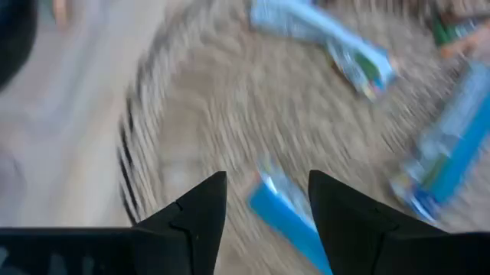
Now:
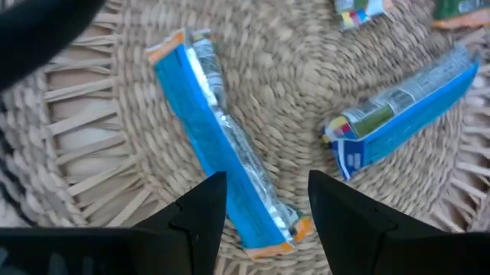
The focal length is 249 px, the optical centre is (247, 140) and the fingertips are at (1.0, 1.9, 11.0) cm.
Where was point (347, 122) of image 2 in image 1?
[413, 182]
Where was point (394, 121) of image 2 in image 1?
[453, 163]
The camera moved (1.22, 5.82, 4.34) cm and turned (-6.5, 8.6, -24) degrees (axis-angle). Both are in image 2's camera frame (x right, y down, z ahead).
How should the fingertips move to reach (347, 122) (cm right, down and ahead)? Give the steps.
Same point in image 1: (413, 182)
Lens distortion: small
With the camera's turn undone = (413, 182) rotated by (6.5, -8.6, 24) degrees = (339, 202)
Disparity in y = 202 − 122 = 80 px
Pixels from centre = 202 − 140 = 62 px
Depth = (focal length × move down − pixels from centre × move ahead) / disparity = (249 × 5.82 − 62 × 4.34) / 80 = (1449.18 − 269.08) / 80 = 1180.1 / 80 = 14.8 cm
Right of the camera = (x − centre x) × depth / focal length = (347 − 247) × 14.8 / 249 = 5.9 cm
Down from the camera = (y − centre y) × depth / focal length = (122 − 140) × 14.8 / 249 = -1.1 cm
Offset = (right, down, depth) − fingertips = (5.9, -1.1, 14.8) − (1.0, 1.9, 11.0) = (4.9, -3.0, 3.8) cm
Between the fingers? no
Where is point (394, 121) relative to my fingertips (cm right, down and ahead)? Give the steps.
Same point in image 1: (453, 163)
Lens distortion: small
With the camera's turn undone = (453, 163) rotated by (6.5, -8.6, 24) degrees = (376, 200)
Disparity in y = 200 − 121 = 79 px
Pixels from centre = 200 − 140 = 60 px
Depth = (focal length × move down − pixels from centre × move ahead) / disparity = (249 × 5.82 − 60 × 4.34) / 79 = (1449.18 − 260.4) / 79 = 1188.78 / 79 = 15.0 cm
Right of the camera ≈ 9.0 cm
Down from the camera ≈ -1.2 cm
Offset = (right, down, depth) − fingertips = (9.0, -1.2, 15.0) − (1.0, 1.9, 11.0) = (8.0, -3.1, 4.0) cm
Between the fingers? no
